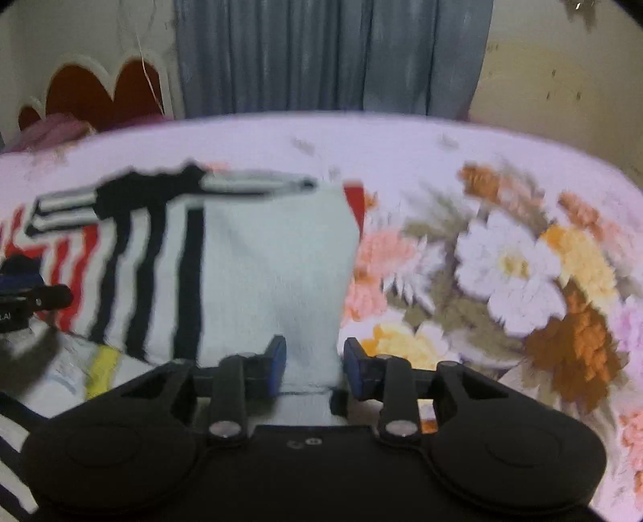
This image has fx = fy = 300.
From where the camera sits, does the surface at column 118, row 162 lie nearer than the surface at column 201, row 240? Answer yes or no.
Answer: No.
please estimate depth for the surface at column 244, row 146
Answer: Approximately 14.6 inches.
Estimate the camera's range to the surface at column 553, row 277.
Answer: Somewhere near 8.4 inches.
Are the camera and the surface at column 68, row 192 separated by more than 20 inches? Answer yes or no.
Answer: No.
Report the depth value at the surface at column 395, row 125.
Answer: About 18.0 inches.
